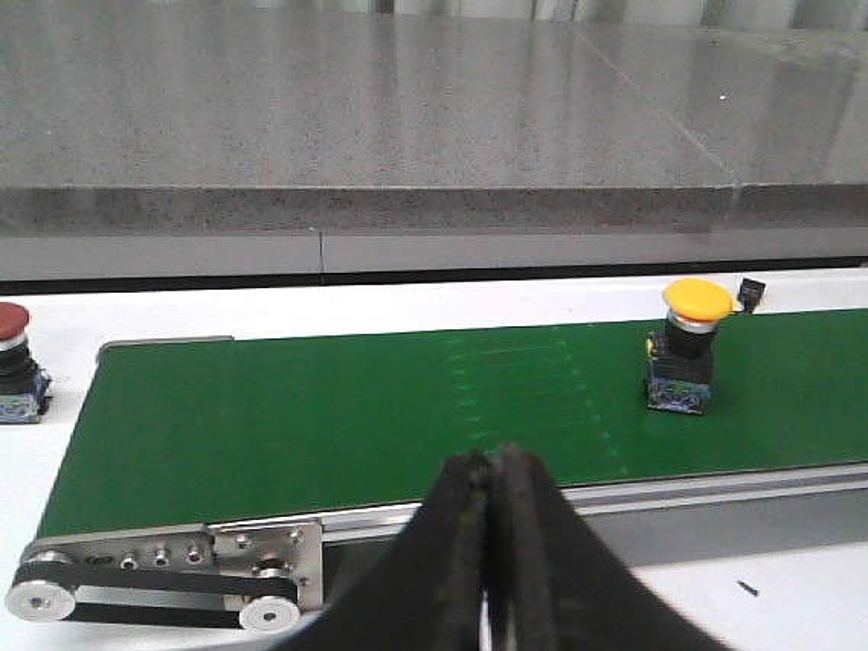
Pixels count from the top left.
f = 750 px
Prompt: Please estimate the fingertips' distance from the yellow button. Roughly is fine. Say it as you would aloud.
Response: three hundred fifty-three millimetres

Prompt: Along the approach axis only, how far from the fingertips to the green conveyor belt? Roughly is fine. Say it as you would aloud.
Response: two hundred sixty-seven millimetres

Prompt: How far left or right should I steer the arm to line up with the green conveyor belt? Roughly is fine. Say it as you would aloud.
Response: one hundred fifty-five millimetres to the left

